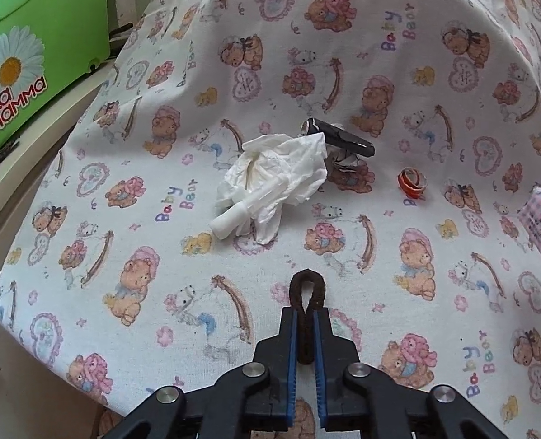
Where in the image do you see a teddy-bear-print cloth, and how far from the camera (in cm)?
(392, 55), 15.3 cm

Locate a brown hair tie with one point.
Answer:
(307,299)

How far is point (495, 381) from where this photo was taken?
0.096 m

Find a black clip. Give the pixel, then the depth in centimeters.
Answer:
(341,137), 16.3 centimeters

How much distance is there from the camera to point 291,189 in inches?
6.15

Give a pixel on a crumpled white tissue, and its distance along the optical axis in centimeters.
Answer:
(298, 161), 15.9 centimeters

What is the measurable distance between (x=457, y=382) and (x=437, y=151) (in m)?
0.165

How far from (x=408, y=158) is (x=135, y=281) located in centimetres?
20.4

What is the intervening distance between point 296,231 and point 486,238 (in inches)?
5.67

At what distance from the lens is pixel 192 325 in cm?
12.6

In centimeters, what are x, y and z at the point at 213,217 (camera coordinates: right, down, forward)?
(-3.6, -0.1, 17.0)

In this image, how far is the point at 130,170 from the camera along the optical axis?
7.79 inches

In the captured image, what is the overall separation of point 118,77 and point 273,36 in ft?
0.611

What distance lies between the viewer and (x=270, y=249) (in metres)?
0.155

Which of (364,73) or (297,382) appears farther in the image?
(364,73)

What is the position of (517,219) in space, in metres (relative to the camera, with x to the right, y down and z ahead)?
(0.215, -0.006, 0.173)

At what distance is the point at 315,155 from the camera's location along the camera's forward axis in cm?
15.3

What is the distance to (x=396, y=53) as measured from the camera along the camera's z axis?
0.498 ft

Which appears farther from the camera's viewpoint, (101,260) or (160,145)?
(160,145)

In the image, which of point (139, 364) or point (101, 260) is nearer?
point (139, 364)

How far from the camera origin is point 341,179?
0.192 m
